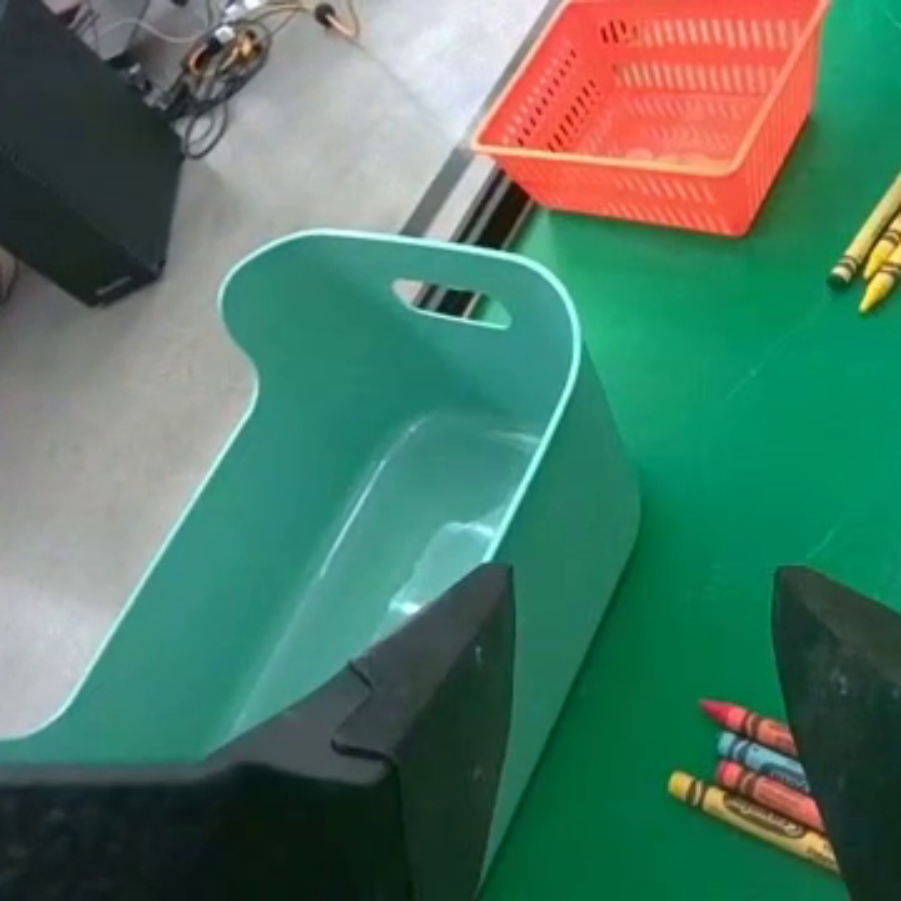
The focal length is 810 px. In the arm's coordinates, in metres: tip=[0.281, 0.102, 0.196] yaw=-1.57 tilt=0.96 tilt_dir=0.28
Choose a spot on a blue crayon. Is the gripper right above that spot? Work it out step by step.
Blue crayon: pixel (774, 764)
Going straight down, the gripper lands at: (832, 813)
Gap right in the picture ≈ -0.016 m
Gap up in the picture ≈ 0.015 m
Picture right, in the arm's axes = (cos(yaw), sin(yaw)) = (cos(-1.57), sin(-1.57)) = (0.001, -1.000)
Picture up, in the arm's axes = (-sin(yaw), cos(yaw)) = (1.000, 0.001)
Move = gap right × picture right + gap up × picture up = -0.016 × (0.001, -1.000) + 0.015 × (1.000, 0.001) = (0.015, 0.016) m
Target = tip + move = (0.281, 0.102) + (0.015, 0.016) = (0.296, 0.118) m
Length of the move = √(0.015² + 0.016²) = 0.022 m
Lined up (within 0.02 m)? 0.022 ≥ 0.02, so no
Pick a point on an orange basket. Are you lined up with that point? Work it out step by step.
Orange basket: pixel (646, 116)
Going straight down, the gripper lands at: (832, 813)
Gap right in the picture ≈ -0.039 m
Gap up in the picture ≈ 0.361 m
Picture right, in the arm's axes = (cos(yaw), sin(yaw)) = (cos(-1.57), sin(-1.57)) = (0.001, -1.000)
Picture up, in the arm's axes = (-sin(yaw), cos(yaw)) = (1.000, 0.001)
Move = gap right × picture right + gap up × picture up = -0.039 × (0.001, -1.000) + 0.361 × (1.000, 0.001) = (0.361, 0.039) m
Target = tip + move = (0.281, 0.102) + (0.361, 0.039) = (0.642, 0.141) m
Length of the move = √(0.361² + 0.039²) = 0.363 m
Lined up (within 0.02 m)? 0.363 ≥ 0.02, so no
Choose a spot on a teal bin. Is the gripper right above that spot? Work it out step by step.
Teal bin: pixel (424, 461)
Going straight down, the gripper lands at: (832, 813)
Gap right in the picture ≈ -0.166 m
Gap up in the picture ≈ 0.168 m
Picture right, in the arm's axes = (cos(yaw), sin(yaw)) = (cos(-1.57), sin(-1.57)) = (0.001, -1.000)
Picture up, in the arm's axes = (-sin(yaw), cos(yaw)) = (1.000, 0.001)
Move = gap right × picture right + gap up × picture up = -0.166 × (0.001, -1.000) + 0.168 × (1.000, 0.001) = (0.168, 0.166) m
Target = tip + move = (0.281, 0.102) + (0.168, 0.166) = (0.449, 0.268) m
Length of the move = √(0.168² + 0.166²) = 0.236 m
Lined up (within 0.02 m)? 0.236 ≥ 0.02, so no
